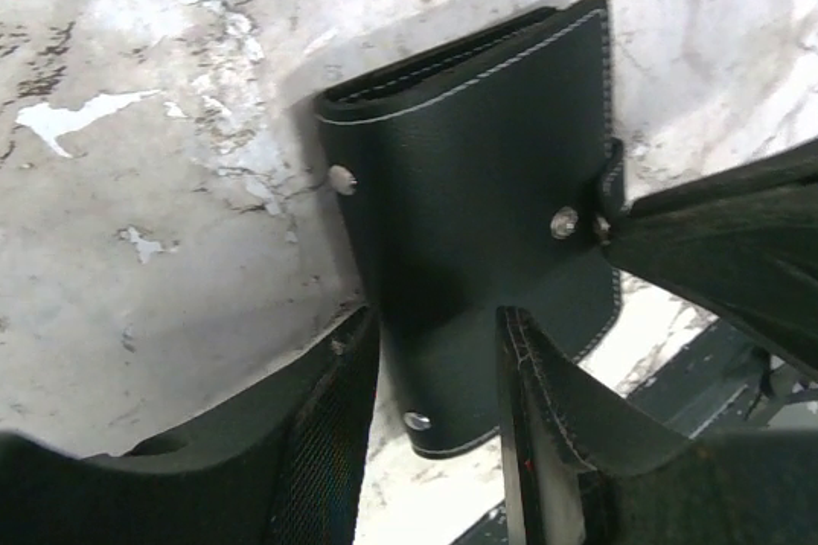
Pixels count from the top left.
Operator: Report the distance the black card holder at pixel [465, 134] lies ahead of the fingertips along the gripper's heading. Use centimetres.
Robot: 2.3 cm
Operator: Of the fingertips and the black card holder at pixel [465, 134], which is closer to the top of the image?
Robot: the black card holder at pixel [465, 134]
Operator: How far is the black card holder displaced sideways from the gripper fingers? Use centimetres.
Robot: 0.7 cm right
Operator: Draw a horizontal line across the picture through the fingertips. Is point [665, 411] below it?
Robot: yes
